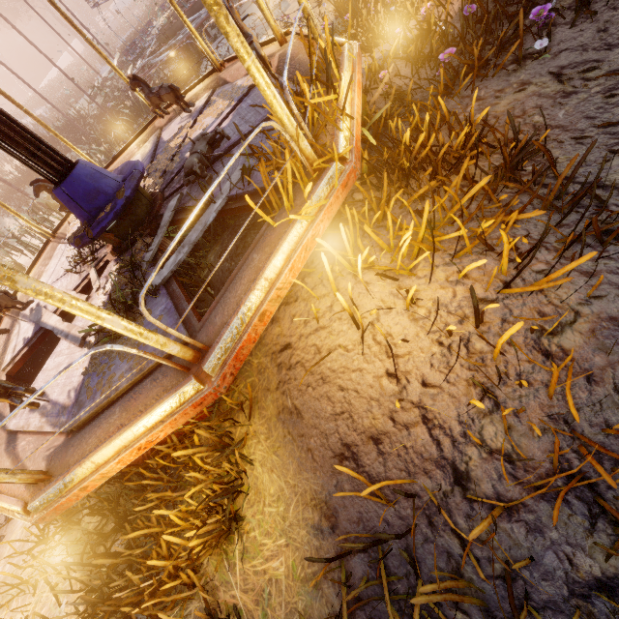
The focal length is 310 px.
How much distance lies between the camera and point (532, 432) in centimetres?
164

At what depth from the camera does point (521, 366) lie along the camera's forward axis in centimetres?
176

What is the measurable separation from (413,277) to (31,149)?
15.8ft

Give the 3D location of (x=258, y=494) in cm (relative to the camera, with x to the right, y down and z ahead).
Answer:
(-43, 155, 259)

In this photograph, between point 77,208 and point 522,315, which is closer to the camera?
point 522,315

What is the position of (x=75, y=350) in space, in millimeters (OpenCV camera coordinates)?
(-2994, 527, 3967)

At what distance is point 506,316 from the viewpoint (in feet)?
6.28

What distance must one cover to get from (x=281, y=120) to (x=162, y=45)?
23100 millimetres

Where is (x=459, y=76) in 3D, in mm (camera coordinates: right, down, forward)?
(1913, -2959, 3938)

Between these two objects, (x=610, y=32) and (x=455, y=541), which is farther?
(x=610, y=32)

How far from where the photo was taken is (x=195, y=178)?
395cm

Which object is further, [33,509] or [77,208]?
[77,208]

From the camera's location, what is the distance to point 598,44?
306 cm

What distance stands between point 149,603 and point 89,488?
42.0 inches

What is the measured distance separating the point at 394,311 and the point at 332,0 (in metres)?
9.70

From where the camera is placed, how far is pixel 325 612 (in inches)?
80.4

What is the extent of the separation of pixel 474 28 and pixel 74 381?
638 centimetres

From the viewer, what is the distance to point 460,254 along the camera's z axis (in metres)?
2.27

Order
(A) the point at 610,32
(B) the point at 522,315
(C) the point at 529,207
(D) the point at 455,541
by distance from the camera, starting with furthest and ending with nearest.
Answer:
(A) the point at 610,32 → (C) the point at 529,207 → (B) the point at 522,315 → (D) the point at 455,541

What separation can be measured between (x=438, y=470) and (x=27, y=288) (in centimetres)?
241

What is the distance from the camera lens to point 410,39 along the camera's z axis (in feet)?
16.3

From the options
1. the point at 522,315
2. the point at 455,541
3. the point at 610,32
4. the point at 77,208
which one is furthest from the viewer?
the point at 77,208

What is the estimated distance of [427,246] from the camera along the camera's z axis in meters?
2.34
